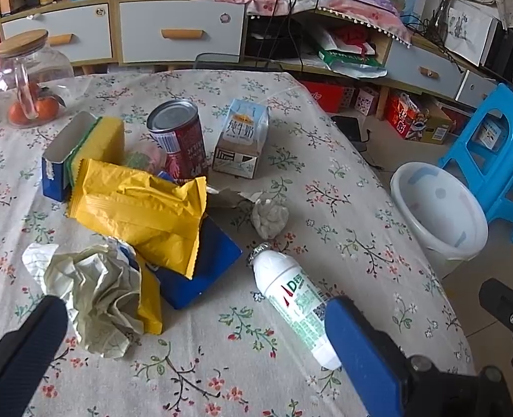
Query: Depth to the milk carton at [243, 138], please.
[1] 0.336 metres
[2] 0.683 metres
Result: 1
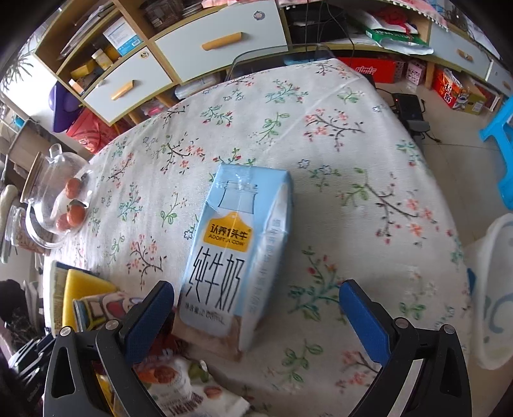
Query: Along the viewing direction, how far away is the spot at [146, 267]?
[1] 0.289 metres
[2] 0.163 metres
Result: 2
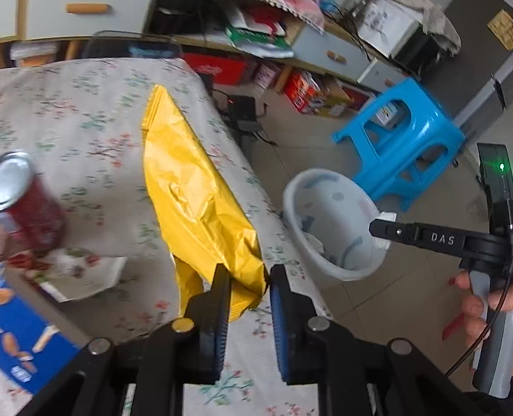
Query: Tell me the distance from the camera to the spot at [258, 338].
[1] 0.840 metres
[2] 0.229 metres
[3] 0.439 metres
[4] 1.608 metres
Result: 2
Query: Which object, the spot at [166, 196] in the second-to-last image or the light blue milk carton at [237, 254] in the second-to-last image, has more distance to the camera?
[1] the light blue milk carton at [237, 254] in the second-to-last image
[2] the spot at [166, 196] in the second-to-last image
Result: 2
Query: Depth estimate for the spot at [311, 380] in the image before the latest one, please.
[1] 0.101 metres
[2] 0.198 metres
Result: 1
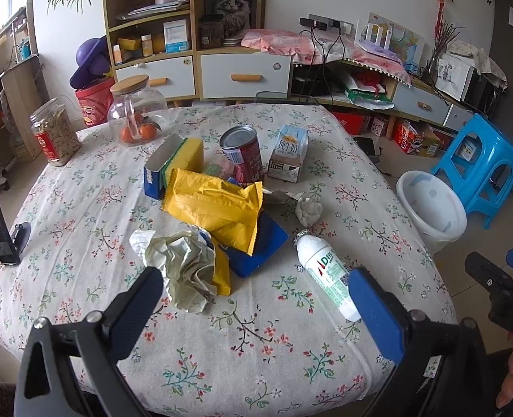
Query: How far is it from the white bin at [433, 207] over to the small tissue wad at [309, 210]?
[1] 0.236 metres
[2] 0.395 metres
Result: 2
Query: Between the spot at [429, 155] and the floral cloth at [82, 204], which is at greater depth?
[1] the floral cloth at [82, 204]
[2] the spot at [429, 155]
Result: 2
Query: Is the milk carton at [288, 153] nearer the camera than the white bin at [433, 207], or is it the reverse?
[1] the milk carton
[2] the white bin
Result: 1
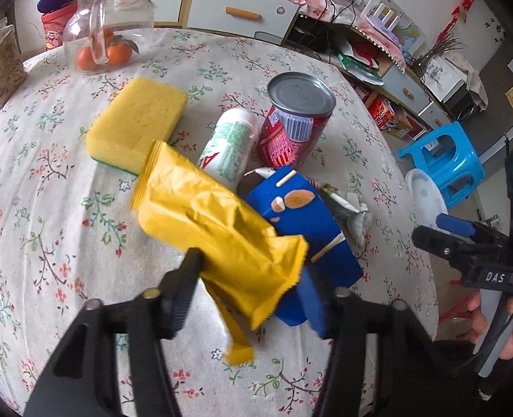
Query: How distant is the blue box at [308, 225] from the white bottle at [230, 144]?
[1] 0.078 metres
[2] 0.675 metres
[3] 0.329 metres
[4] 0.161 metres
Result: 1
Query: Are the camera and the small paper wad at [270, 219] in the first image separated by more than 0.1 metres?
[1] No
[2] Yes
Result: 2
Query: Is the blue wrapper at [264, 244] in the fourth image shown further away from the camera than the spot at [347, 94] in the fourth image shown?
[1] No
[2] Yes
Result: 1
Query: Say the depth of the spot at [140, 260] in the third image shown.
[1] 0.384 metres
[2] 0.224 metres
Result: 2
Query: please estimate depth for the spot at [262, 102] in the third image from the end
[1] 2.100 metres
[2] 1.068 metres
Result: 2
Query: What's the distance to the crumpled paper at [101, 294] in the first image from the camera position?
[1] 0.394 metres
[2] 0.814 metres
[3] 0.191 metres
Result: 3
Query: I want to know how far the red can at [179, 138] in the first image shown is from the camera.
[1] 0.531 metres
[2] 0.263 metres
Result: 2
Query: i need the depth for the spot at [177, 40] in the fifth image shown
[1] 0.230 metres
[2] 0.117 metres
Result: 1
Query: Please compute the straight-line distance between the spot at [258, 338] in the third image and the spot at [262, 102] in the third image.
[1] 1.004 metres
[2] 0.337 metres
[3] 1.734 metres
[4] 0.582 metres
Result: 1
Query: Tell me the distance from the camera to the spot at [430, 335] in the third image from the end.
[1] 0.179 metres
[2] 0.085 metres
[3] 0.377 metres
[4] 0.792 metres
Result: 4
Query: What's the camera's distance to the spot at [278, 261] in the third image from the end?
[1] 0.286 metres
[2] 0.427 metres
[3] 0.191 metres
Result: 1
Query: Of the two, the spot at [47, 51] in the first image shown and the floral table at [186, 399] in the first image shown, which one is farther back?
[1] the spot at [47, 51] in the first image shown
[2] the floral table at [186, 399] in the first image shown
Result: 1
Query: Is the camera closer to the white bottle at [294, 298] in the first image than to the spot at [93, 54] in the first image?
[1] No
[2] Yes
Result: 2
